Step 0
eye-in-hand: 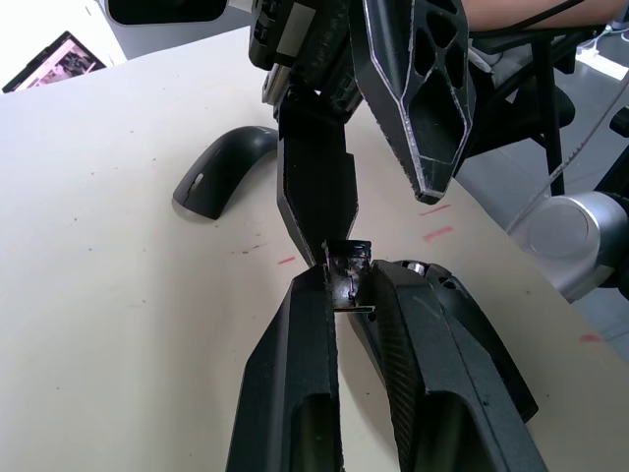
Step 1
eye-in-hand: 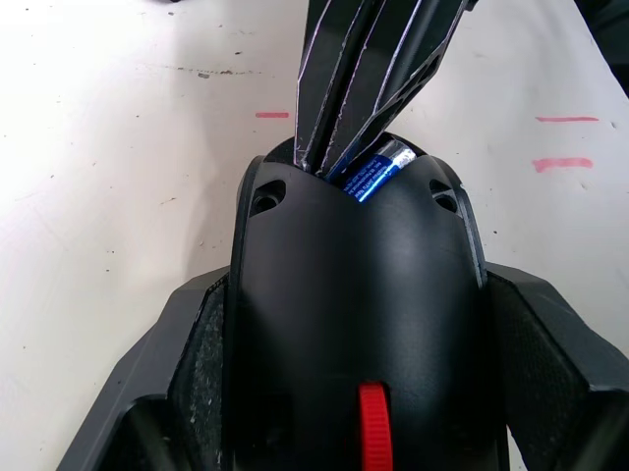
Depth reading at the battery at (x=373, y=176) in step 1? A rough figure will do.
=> 4 inches
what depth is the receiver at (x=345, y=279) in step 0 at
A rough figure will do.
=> 4 inches
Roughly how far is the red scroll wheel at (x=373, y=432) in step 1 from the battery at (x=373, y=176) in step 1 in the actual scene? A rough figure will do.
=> 2 inches
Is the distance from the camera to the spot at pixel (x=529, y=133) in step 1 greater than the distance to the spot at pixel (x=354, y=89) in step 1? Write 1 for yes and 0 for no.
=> 1
